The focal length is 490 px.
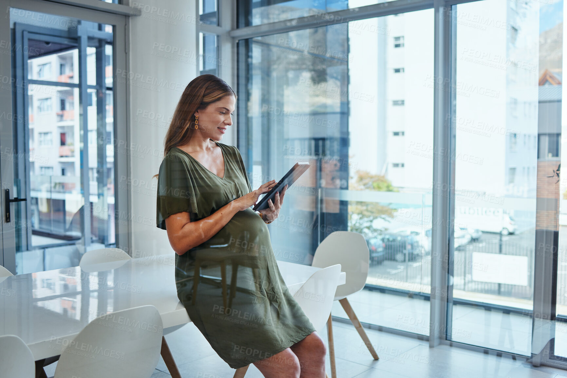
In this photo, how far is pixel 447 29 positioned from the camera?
313 cm

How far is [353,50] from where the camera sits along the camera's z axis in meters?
3.55

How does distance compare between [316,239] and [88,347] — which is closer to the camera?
[88,347]

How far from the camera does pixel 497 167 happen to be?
3.00 meters

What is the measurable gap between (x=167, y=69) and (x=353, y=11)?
150cm

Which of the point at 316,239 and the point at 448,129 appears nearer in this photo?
the point at 448,129

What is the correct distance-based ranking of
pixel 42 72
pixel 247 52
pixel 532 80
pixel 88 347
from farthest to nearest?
pixel 247 52, pixel 42 72, pixel 532 80, pixel 88 347

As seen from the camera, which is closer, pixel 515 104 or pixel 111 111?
pixel 515 104

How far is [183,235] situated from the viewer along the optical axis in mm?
1646

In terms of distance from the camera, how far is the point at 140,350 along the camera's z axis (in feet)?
5.11

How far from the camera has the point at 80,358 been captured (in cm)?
144

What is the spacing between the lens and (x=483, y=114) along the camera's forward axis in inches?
120

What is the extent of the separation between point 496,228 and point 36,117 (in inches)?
123

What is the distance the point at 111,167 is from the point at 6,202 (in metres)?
0.80

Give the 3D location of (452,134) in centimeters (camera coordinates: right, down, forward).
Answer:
(109, -35, 317)

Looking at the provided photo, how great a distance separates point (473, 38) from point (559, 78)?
58 centimetres

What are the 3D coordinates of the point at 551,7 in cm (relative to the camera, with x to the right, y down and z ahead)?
(151, -102, 275)

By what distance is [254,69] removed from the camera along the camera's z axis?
13.9 ft

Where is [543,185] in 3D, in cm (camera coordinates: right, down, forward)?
(150, -2, 282)

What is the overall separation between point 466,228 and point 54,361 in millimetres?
2443

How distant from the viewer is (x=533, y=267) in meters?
2.88

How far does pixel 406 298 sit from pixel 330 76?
1707 mm

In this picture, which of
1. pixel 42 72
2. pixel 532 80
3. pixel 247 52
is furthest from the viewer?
pixel 247 52
